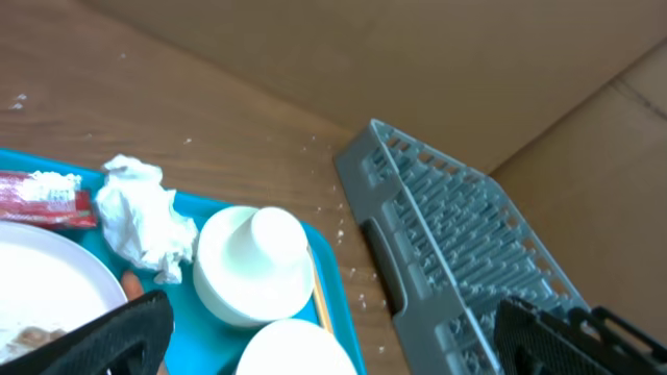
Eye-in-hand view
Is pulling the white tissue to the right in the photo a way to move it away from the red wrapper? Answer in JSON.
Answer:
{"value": "yes"}
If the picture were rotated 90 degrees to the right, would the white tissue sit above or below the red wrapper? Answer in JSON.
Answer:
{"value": "below"}
